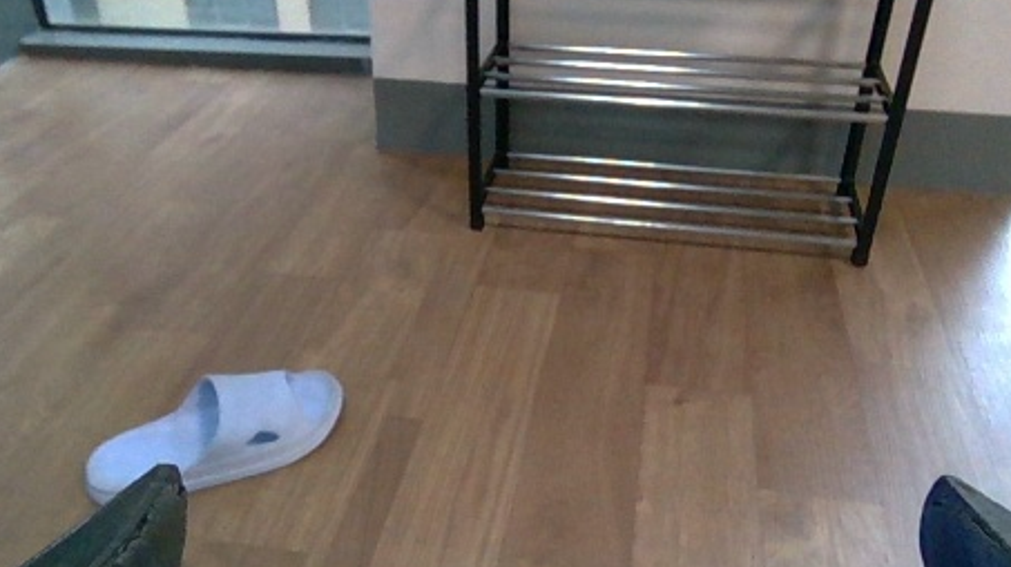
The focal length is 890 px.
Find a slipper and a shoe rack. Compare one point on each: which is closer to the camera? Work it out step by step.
Slipper: pixel (242, 423), depth ≈ 82.7 cm
Shoe rack: pixel (817, 215), depth ≈ 123.4 cm
Depths: 82.7 < 123.4
Answer: slipper
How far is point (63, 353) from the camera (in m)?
0.969
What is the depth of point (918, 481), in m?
0.794
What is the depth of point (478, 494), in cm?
79.5
